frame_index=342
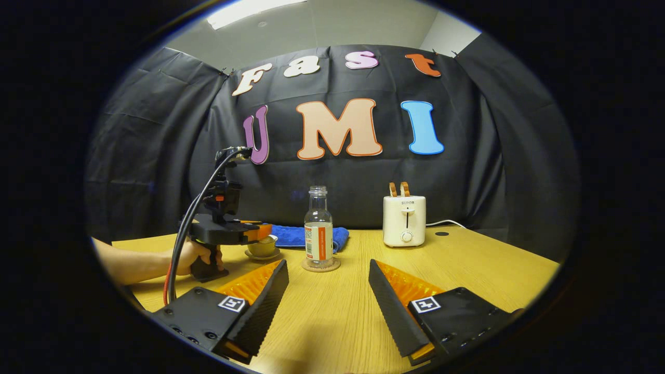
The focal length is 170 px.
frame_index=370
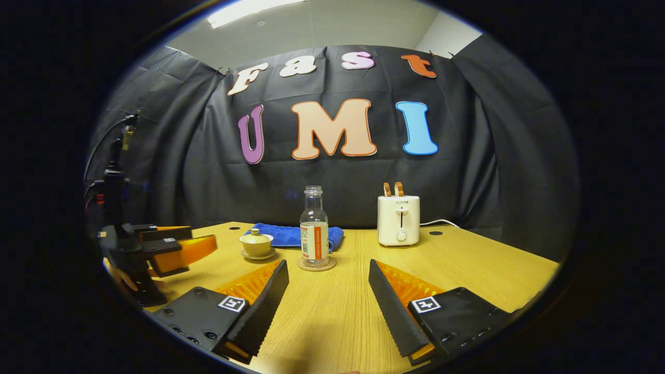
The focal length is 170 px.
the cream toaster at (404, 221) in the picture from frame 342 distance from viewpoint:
48.0 centimeters
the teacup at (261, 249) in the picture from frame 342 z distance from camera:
37.4 centimeters
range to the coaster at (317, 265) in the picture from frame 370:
37.1 centimeters
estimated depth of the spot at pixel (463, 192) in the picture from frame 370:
65.3 centimeters
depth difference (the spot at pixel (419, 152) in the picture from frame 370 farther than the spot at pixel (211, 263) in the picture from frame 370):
36.0 centimeters
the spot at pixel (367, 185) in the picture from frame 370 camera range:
72.6 centimeters
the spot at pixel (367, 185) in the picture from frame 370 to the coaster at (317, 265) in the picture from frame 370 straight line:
46.7 centimeters
